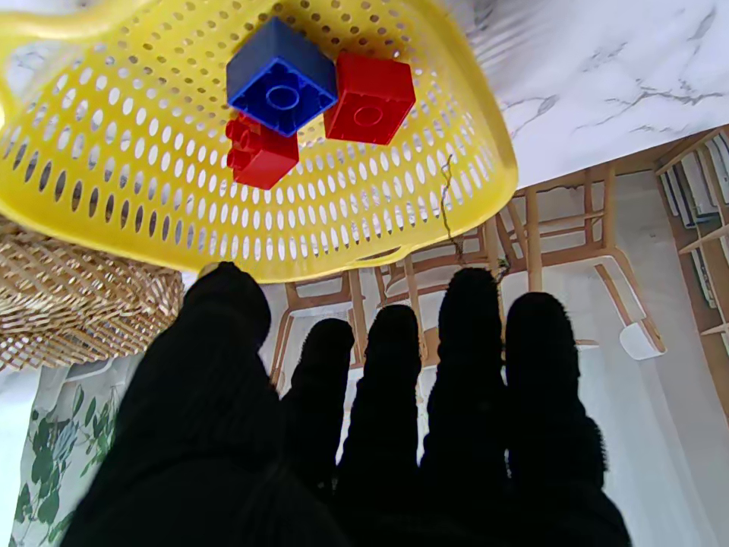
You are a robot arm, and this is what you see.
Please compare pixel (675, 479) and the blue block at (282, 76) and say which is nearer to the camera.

The blue block at (282, 76).

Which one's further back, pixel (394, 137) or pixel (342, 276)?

Pixel (342, 276).

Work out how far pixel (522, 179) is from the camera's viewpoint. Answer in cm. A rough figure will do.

31 cm.

